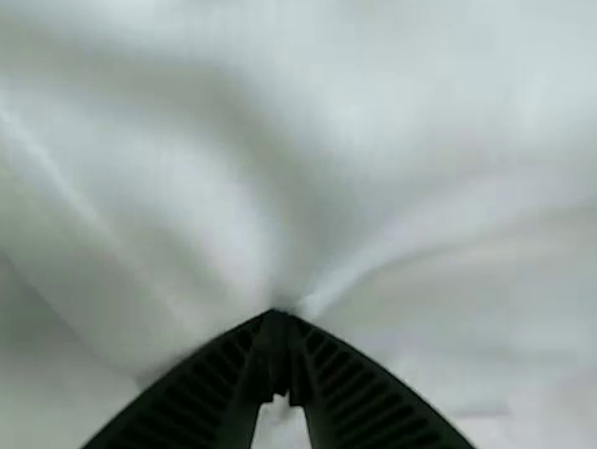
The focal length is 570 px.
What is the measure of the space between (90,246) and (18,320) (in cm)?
2.5

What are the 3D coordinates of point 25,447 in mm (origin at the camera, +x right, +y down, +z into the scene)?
(-61, 50, 129)

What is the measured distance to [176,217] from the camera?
0.144 m

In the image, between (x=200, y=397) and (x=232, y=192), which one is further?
(x=232, y=192)

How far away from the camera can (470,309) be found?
0.505 ft

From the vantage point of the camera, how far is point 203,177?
143 millimetres

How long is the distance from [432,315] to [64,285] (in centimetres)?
9.5

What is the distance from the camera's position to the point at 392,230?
0.149 meters

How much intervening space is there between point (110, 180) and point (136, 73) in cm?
2.6

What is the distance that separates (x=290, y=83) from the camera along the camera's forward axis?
13.5 centimetres

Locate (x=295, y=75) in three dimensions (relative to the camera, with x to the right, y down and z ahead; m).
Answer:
(-0.001, -0.035, 0.135)

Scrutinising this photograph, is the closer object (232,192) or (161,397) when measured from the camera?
(161,397)

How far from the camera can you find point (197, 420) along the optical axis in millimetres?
110

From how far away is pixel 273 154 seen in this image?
0.141 m

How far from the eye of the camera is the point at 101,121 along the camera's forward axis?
137mm

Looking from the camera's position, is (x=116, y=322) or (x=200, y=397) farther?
(x=116, y=322)

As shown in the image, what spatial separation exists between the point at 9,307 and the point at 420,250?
9.9 cm

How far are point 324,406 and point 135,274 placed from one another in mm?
62

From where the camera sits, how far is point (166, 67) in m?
0.133

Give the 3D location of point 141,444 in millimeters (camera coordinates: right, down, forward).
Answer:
(-29, 40, 104)
